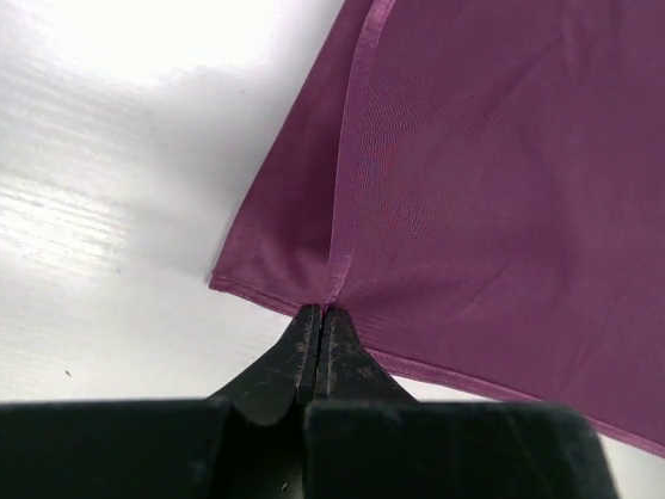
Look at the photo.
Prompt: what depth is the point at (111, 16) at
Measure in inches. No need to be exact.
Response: 7

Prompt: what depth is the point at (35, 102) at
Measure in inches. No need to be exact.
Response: 7

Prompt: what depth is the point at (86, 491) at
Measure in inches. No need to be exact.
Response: 1

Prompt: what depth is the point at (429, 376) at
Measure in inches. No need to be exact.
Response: 10

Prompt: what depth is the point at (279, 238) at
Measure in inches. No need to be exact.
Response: 8

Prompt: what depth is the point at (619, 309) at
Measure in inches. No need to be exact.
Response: 11

